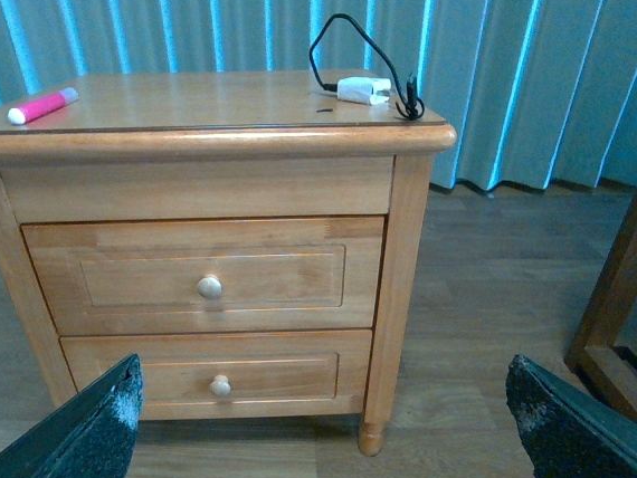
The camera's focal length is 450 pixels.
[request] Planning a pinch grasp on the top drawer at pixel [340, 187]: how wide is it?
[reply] 0.056 m
